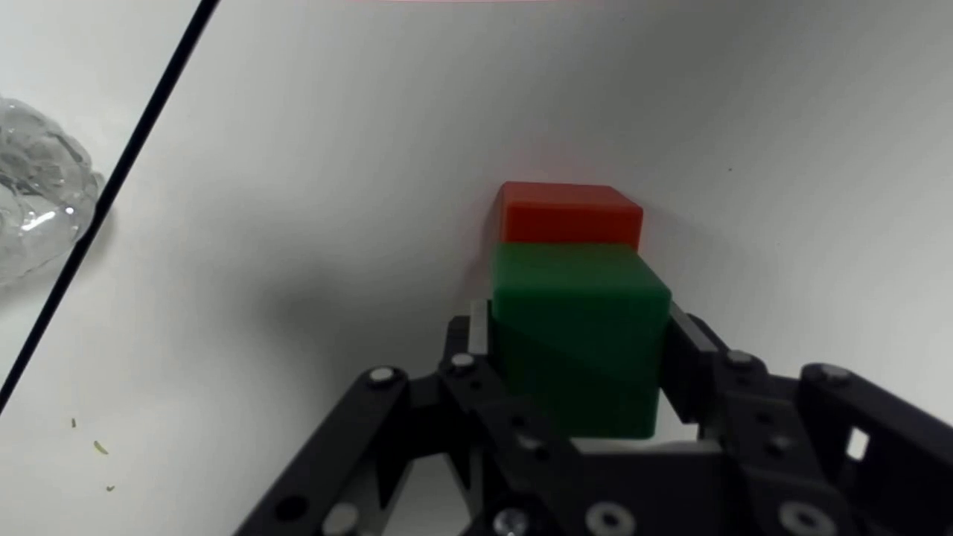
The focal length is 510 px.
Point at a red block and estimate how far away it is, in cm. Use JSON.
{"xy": [554, 213], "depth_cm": 18.8}
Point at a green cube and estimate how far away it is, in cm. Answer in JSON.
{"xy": [581, 296], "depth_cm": 14.4}
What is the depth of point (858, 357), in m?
0.255
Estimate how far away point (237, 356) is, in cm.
26.3
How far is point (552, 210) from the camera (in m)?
0.188
